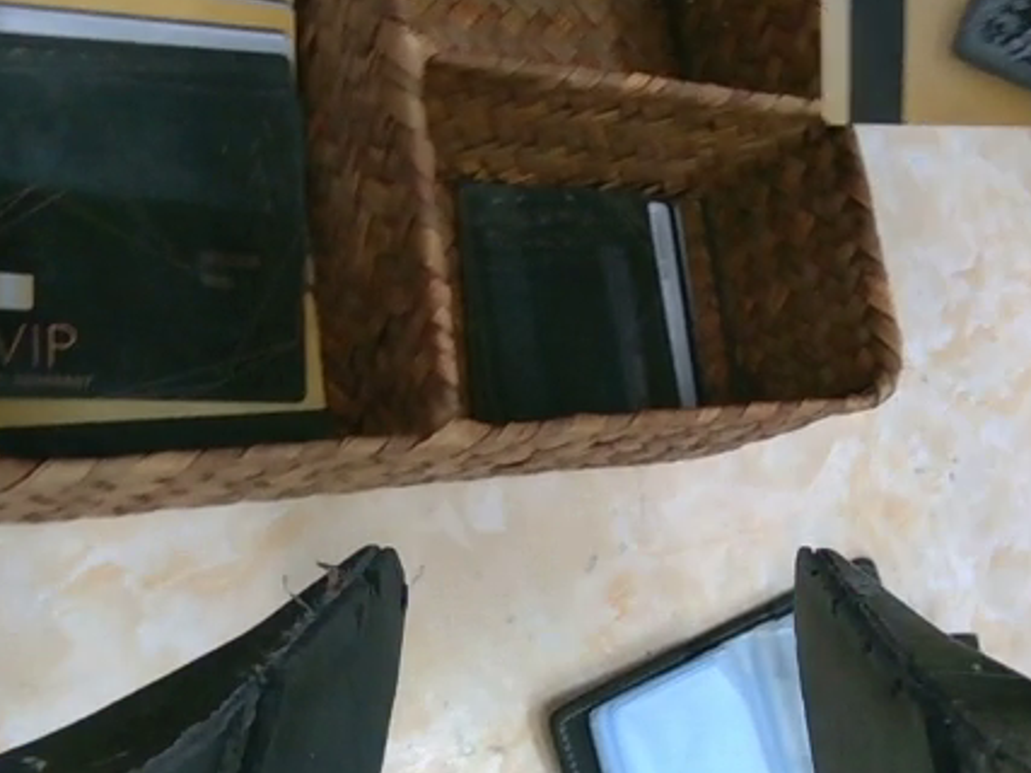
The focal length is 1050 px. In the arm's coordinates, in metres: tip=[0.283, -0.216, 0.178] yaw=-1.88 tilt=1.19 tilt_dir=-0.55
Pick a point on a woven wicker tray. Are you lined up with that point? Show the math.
Woven wicker tray: at (561, 6)
Spot straight below the gripper: (290, 640)
Gap right in the image ≈ 0.076 m
Gap up in the image ≈ 0.224 m
Image right, in the arm's axes = (cos(yaw), sin(yaw)) = (cos(-1.88), sin(-1.88)) = (-0.304, -0.953)
Image up, in the arm's axes = (-sin(yaw), cos(yaw)) = (0.953, -0.304)
Move = gap right × image right + gap up × image up = 0.076 × (-0.304, -0.953) + 0.224 × (0.953, -0.304) = (0.190, -0.141) m
New position = tip + move = (0.283, -0.216) + (0.190, -0.141) = (0.473, -0.357) m
Length of the move = √(0.190² + (-0.141)²) = 0.237 m
Lined up (within 0.02 m)? 0.237 ≥ 0.02, so no
